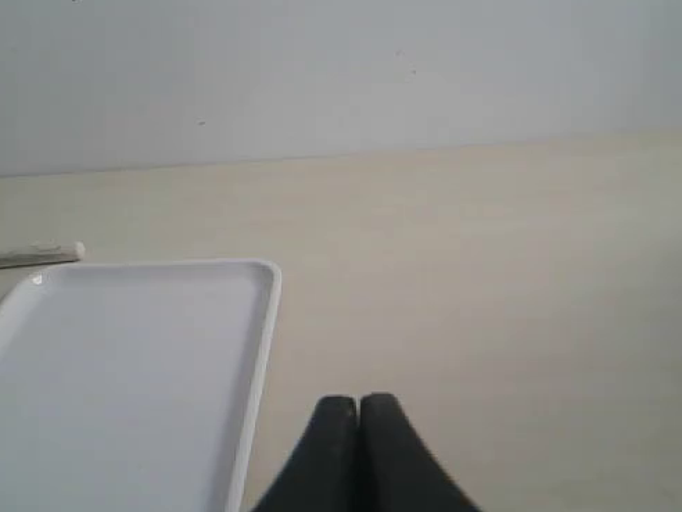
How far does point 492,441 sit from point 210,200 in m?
0.364

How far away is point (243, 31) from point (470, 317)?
354 millimetres

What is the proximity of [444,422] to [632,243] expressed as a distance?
0.237 metres

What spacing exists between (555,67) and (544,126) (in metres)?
0.061

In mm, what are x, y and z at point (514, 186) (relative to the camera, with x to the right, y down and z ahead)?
(154, -61, 603)

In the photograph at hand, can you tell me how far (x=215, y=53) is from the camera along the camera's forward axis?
640 millimetres

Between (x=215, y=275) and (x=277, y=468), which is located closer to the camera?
(x=277, y=468)

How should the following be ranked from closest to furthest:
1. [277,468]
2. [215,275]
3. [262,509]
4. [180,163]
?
[262,509] < [277,468] < [215,275] < [180,163]

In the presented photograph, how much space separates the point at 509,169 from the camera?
2.085 feet

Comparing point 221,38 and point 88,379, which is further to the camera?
point 221,38

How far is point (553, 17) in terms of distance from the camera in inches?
24.73

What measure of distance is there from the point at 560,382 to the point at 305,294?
0.596 ft

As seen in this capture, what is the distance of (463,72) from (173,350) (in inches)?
15.46

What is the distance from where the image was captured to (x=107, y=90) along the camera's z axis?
0.658m

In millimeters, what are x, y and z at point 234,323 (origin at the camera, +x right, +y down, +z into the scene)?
(-70, 45, 454)

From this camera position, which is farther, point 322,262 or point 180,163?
point 180,163

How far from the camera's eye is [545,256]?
19.71 inches

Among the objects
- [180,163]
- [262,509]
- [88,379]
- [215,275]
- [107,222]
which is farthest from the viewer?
[180,163]

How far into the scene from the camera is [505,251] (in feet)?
1.673

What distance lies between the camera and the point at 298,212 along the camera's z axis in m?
0.589

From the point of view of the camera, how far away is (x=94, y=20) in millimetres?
621

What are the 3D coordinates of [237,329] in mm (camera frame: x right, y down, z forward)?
(-68, 48, 450)

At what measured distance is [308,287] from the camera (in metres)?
0.486
